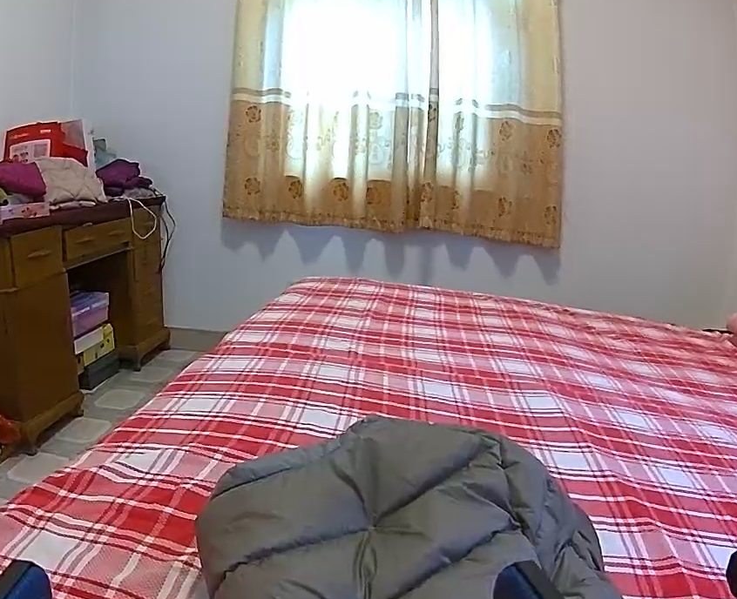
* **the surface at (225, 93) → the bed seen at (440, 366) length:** 2.02 meters
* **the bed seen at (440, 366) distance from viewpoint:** 0.94 meters
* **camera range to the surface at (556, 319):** 1.42 meters
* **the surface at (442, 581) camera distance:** 0.26 meters
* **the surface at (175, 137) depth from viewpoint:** 2.46 meters
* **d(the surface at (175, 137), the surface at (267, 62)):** 0.59 meters
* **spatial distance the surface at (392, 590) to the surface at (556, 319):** 1.28 meters
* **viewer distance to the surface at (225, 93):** 2.41 meters
